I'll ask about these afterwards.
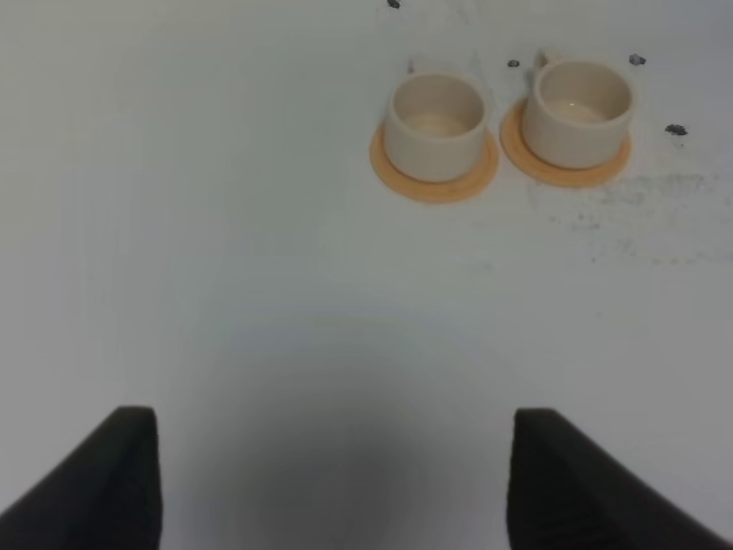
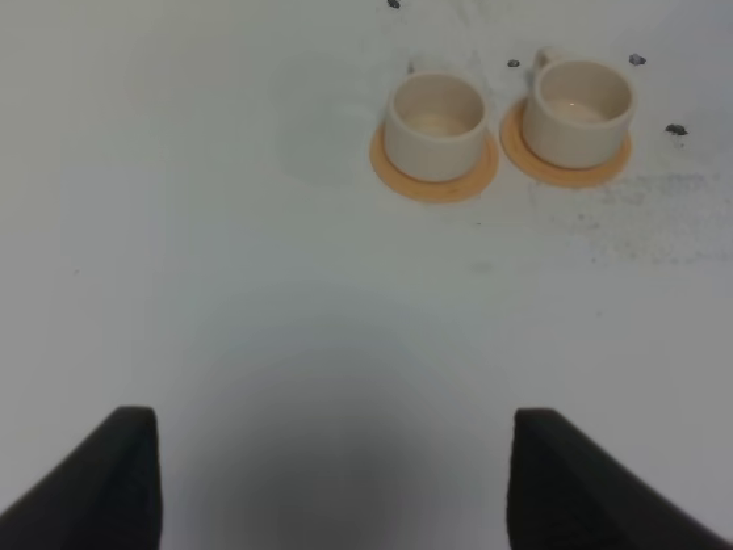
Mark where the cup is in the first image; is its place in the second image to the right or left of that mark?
Right.

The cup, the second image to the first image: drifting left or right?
Left.

